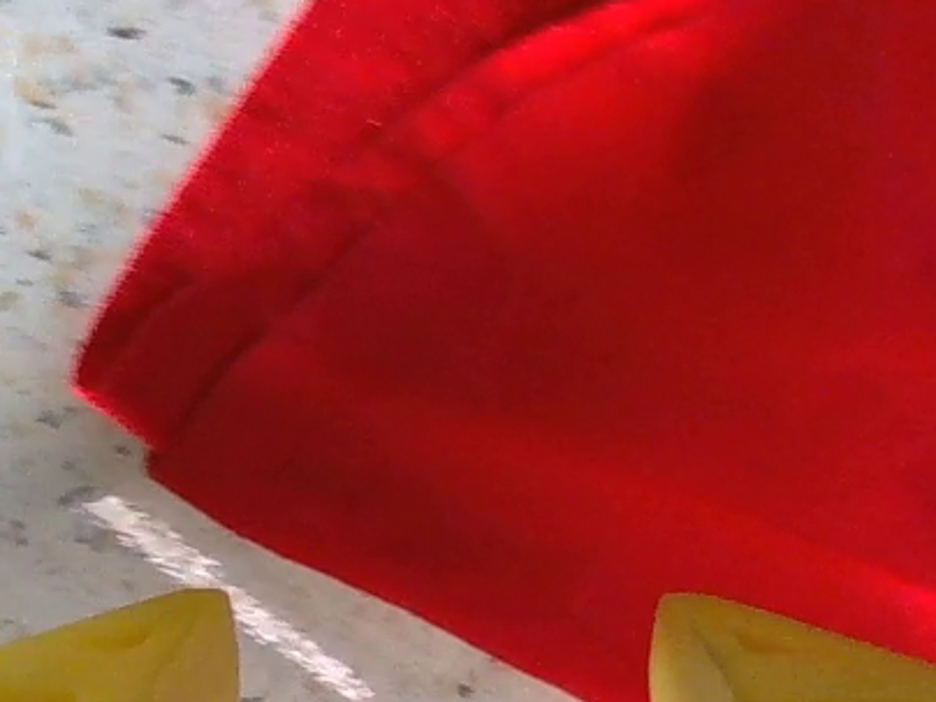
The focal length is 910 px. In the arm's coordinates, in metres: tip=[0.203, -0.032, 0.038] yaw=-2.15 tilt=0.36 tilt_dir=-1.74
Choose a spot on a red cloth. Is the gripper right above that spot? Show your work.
Red cloth: pixel (679, 221)
Spot straight below the gripper: (372, 499)
Error right in the image: about 0.042 m
Error up in the image: about 0.035 m
Image right, in the arm's axes = (cos(yaw), sin(yaw)) = (cos(-2.15), sin(-2.15)) = (-0.547, -0.837)
Image up, in the arm's axes = (-sin(yaw), cos(yaw)) = (0.837, -0.547)
Move = error right * image right + error up * image up = 0.042 * (-0.547, -0.837) + 0.035 * (0.837, -0.547) = (0.006, -0.054) m
Goal = tip + move = (0.203, -0.032) + (0.006, -0.054) = (0.209, -0.086) m
Distance to move = sqrt(0.006^2 + (-0.054)^2) = 0.054 m
Lined up (within 0.02 m)? 0.054 >= 0.02, so no
